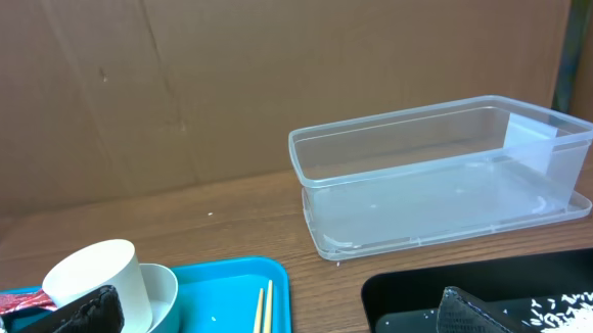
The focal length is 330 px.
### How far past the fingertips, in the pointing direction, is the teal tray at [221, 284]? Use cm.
21.8 centimeters

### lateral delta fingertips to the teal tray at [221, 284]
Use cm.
left by 6.5 centimeters

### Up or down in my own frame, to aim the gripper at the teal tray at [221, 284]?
down

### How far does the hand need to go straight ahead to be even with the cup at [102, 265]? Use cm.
16.1 centimeters

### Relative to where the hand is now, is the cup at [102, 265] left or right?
left

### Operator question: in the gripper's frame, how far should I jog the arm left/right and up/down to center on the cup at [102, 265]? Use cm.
left by 15.6 centimeters and down by 11.6 centimeters

